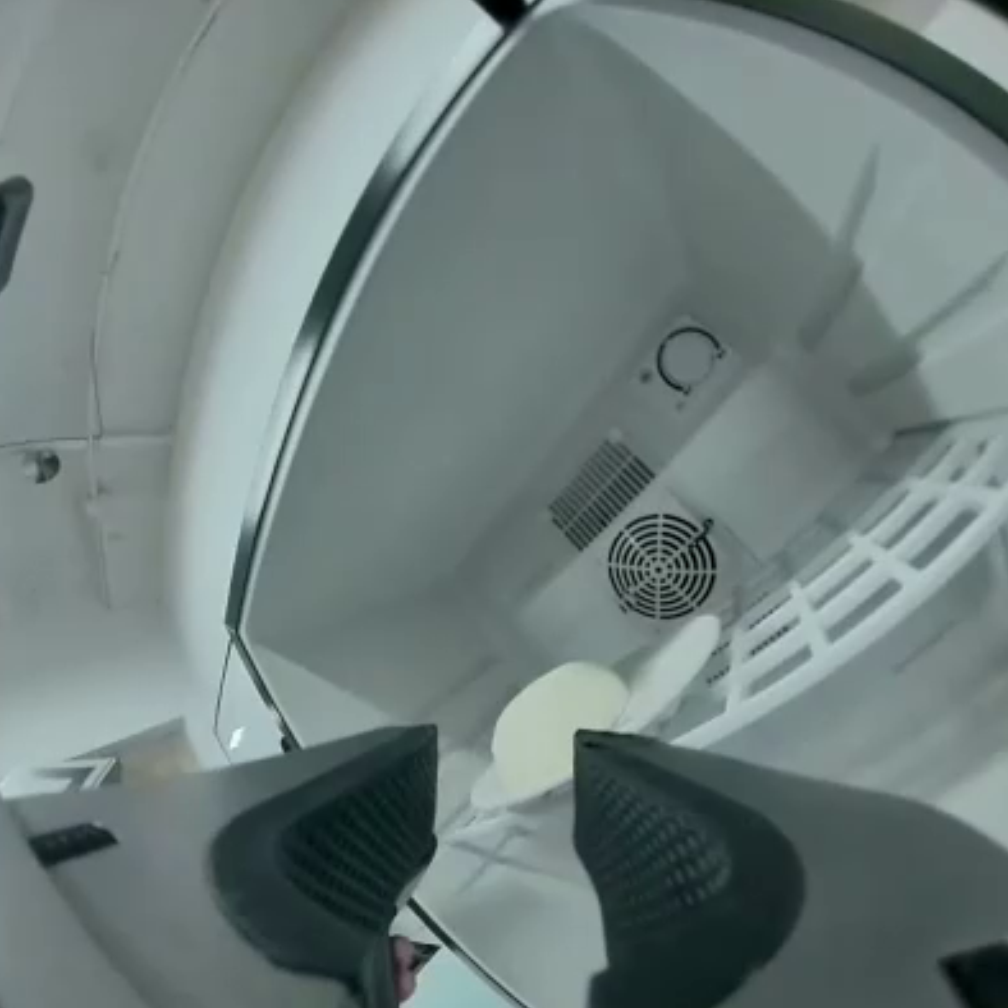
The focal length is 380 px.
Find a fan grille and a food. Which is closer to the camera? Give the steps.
Fan grille: pixel (656, 566), depth ~ 27.0 cm
Food: pixel (559, 720), depth ~ 17.5 cm
Comparison: 17.5 < 27.0
Closer to the camera: food
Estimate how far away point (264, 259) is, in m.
1.013
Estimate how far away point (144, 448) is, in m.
1.706
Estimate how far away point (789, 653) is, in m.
0.111
